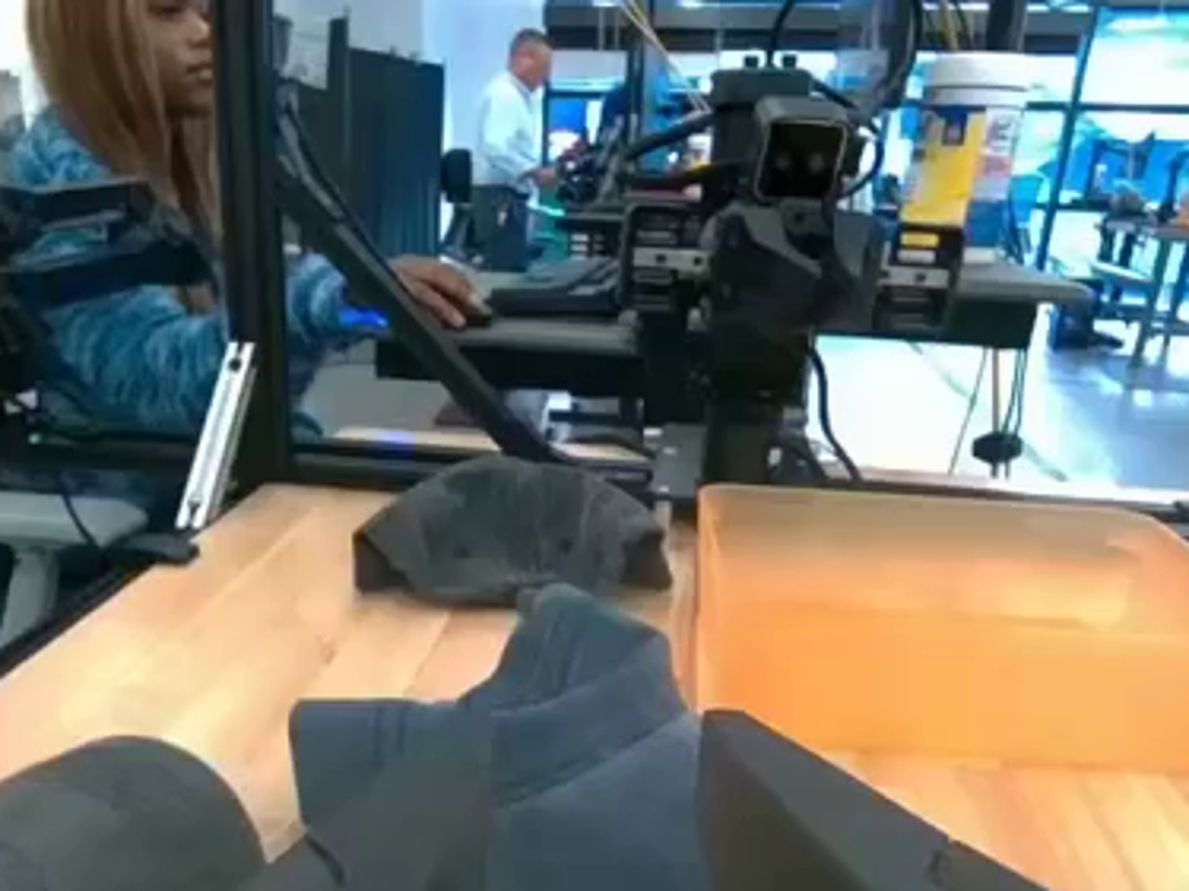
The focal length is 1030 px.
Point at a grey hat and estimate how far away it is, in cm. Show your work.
Position in the image: (505, 527)
Opposite edges: (359, 531), (661, 531)
Span in the image = 661 - 359 = 302 px
Actual span ≈ 17.6 cm
Depth = focal length * actual span / span in the image = 1030 * 17.6 / 302 = 60.0 cm
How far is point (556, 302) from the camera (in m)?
1.207
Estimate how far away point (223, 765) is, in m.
0.434
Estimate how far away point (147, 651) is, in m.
0.529
